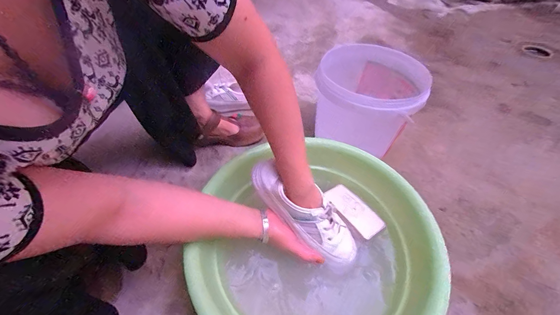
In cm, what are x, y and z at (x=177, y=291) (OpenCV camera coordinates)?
(-17.6, 23.2, 44.3)

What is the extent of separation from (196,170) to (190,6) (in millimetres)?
444

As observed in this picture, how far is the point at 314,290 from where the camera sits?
40.3 cm

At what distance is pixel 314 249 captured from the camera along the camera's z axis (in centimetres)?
42.1

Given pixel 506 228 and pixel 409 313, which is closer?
pixel 409 313

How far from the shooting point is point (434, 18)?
133.9cm

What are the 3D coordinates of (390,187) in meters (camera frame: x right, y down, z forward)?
(0.200, 0.055, 0.465)

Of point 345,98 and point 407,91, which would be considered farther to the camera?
point 407,91

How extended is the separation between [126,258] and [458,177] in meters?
0.749

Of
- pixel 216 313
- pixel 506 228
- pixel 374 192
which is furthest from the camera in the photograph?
pixel 506 228

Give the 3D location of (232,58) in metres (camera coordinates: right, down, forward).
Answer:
(-0.056, -0.116, 0.298)

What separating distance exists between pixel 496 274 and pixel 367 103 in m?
0.399

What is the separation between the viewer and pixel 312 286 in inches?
15.97

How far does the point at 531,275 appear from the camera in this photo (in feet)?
1.577

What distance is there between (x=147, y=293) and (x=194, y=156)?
0.999 ft

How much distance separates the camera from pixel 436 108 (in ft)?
2.739

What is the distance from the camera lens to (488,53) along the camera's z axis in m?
1.092

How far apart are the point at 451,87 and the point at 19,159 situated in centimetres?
113.8

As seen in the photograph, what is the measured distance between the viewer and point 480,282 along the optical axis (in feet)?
1.517

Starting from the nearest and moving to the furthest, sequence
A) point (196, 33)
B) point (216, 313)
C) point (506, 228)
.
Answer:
1. point (196, 33)
2. point (216, 313)
3. point (506, 228)

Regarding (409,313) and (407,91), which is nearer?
(409,313)

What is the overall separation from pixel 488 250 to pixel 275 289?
0.435 metres

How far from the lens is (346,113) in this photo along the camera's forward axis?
537 millimetres
